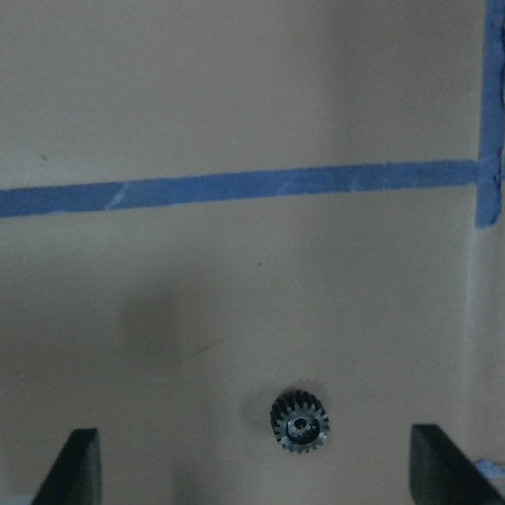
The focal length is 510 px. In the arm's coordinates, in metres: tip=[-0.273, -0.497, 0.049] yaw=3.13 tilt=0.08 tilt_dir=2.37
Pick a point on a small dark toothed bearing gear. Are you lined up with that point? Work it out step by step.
Small dark toothed bearing gear: at (298, 414)
Spot straight below the gripper: (237, 382)
Gap right in the picture ~ 0.023 m
Gap up in the picture ~ -0.013 m
Picture right, in the arm's axes = (cos(yaw), sin(yaw)) = (cos(3.13), sin(3.13)) = (-1.000, 0.012)
Picture up, in the arm's axes = (-sin(yaw), cos(yaw)) = (-0.012, -1.000)
Move = gap right * picture right + gap up * picture up = 0.023 * (-1.000, 0.012) + (-0.013) * (-0.012, -1.000) = (-0.023, 0.013) m
Target = tip + move = (-0.273, -0.497) + (-0.023, 0.013) = (-0.296, -0.484) m
Distance to move = sqrt((-0.023)**2 + 0.013**2) = 0.026 m
Lined up (within 0.02 m)? 0.026 >= 0.02, so no
